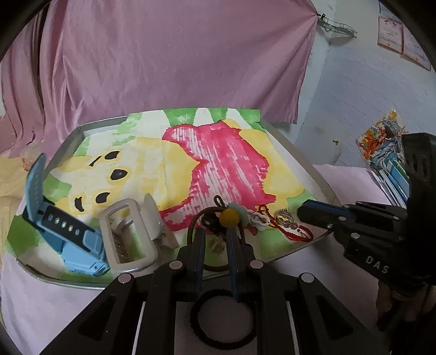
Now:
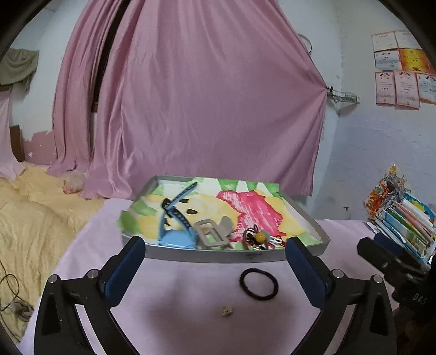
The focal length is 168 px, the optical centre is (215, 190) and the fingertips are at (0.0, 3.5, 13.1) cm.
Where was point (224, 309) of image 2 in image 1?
out of view
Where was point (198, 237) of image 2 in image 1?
[104, 250]
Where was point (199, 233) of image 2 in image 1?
[105, 241]
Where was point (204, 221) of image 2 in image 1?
[119, 205]
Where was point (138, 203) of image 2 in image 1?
[46, 183]
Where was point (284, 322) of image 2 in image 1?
out of view
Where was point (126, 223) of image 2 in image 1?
[20, 237]
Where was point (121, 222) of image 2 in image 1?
[9, 244]
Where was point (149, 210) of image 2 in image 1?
[62, 189]
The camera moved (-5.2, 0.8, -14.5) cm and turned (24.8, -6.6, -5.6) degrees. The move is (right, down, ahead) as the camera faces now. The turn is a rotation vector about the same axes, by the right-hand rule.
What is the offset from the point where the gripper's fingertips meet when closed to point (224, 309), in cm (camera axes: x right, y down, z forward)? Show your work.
Same point in image 1: out of view, so can't triangulate
Depth by eye ≈ 15.2 cm
Right of the camera ≈ 1.0 cm
Down from the camera ≈ 13.2 cm
From the fingertips = (right, down, depth) - fingertips = (1.0, 13.2, 15.2) - (0.0, 3.5, 13.1) = (1.0, 9.7, 2.1) cm
Would closing now pinch that exact spot? no
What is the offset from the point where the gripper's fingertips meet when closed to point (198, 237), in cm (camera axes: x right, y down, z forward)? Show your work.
Same point in image 1: (104, 250)
Lens distortion: too large to triangulate
Depth by eye ≈ 22.8 cm
Right of the camera ≈ -2.4 cm
Down from the camera ≈ 6.6 cm
From the fingertips = (right, down, depth) - fingertips = (-2.4, 6.6, 22.8) - (0.0, 3.5, 13.1) = (-2.4, 3.1, 9.7) cm
Would closing now pinch that exact spot? no
